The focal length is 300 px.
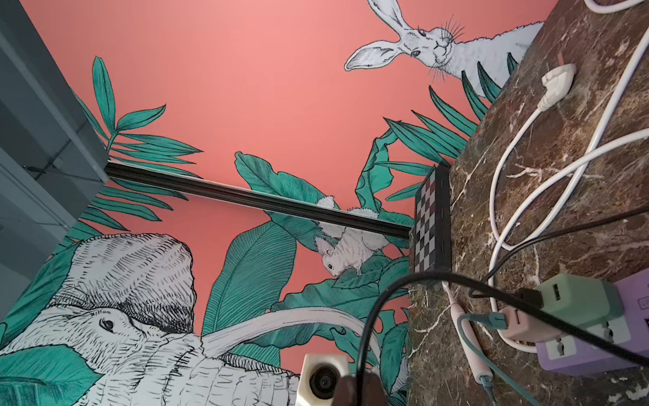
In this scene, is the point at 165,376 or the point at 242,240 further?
the point at 242,240

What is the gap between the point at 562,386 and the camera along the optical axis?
0.266 metres

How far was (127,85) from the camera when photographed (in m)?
0.743

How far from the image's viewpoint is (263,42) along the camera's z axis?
0.599 meters

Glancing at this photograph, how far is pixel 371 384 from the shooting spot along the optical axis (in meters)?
0.081

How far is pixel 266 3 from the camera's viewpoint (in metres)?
0.547

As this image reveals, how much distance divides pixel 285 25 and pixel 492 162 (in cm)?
43.6

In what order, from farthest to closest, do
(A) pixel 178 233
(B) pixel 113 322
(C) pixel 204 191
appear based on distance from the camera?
(C) pixel 204 191, (A) pixel 178 233, (B) pixel 113 322

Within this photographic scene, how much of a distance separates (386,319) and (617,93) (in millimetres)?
682

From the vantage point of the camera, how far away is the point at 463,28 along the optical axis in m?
0.500

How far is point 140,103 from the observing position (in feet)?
2.544

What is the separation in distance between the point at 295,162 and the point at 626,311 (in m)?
0.719

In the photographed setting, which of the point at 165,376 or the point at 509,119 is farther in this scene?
the point at 165,376

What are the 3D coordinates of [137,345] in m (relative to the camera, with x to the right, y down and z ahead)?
(-0.419, 0.302, 0.711)

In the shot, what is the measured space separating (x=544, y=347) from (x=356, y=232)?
2.286 feet

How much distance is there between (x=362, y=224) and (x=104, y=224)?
2.327 ft

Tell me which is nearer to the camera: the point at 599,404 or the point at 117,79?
the point at 599,404

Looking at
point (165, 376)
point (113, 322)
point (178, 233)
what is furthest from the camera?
point (178, 233)

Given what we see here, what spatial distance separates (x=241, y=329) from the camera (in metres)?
0.756

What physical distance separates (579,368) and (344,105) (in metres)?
0.573

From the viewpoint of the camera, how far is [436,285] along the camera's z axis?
0.627 m

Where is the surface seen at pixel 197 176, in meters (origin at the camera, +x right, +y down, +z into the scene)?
(-0.377, -0.071, 0.954)

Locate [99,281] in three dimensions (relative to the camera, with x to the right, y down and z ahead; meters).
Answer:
(-0.538, 0.179, 0.776)
